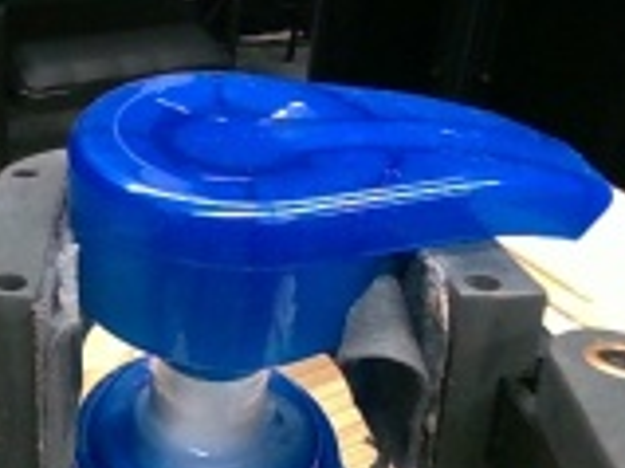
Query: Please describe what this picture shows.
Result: The picture shows a close view of a glossy blue pump dispenser head situated between dark grey gripper parts, with a pale surface and a dark background behind it.
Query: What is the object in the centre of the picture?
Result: It is the head of a pump dispenser.
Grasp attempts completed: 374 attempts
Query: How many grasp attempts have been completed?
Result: 374 attempts
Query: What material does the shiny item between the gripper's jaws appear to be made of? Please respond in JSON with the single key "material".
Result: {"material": "plastic"}
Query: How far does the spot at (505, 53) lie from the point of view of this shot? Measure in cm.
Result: 162
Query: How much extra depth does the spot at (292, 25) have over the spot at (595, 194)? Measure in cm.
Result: 241
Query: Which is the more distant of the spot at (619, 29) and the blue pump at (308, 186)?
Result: spot at (619, 29)
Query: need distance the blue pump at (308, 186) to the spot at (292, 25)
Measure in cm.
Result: 250
